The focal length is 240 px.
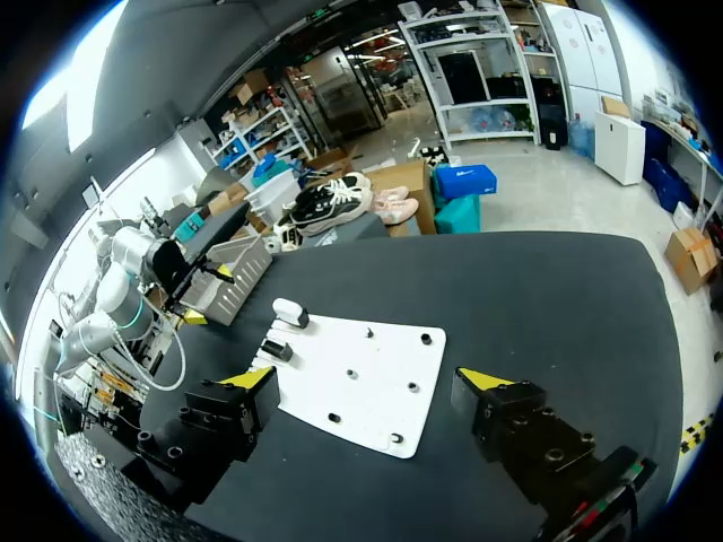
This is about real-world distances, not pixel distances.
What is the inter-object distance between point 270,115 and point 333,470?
4027 millimetres

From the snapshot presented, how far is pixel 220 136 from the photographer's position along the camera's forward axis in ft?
11.244

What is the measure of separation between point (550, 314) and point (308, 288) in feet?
1.335

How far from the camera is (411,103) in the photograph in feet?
14.550

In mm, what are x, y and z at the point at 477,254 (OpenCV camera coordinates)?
(172, -45, 341)

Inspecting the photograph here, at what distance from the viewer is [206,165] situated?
3.790m

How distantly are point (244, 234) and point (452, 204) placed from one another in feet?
4.412

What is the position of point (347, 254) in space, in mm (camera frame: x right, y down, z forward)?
(-38, -58, 473)

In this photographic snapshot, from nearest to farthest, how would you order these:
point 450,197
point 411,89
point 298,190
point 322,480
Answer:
point 322,480 < point 450,197 < point 298,190 < point 411,89

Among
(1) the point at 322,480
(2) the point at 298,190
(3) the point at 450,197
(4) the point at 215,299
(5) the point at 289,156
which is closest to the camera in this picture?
(1) the point at 322,480

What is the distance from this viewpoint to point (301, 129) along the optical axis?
2899 millimetres

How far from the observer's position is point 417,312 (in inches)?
12.56

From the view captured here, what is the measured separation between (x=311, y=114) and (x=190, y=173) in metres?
3.024

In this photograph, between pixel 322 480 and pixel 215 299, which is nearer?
pixel 322 480

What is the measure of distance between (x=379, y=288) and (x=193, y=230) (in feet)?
7.000

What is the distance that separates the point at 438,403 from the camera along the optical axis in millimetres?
226

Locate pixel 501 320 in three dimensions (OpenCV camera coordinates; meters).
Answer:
(0.165, 0.045, 0.258)

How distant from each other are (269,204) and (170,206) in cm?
363.7

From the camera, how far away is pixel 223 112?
10.649 ft

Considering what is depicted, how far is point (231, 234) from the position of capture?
131.6 cm

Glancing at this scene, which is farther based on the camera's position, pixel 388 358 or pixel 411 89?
pixel 411 89

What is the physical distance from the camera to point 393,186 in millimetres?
1124
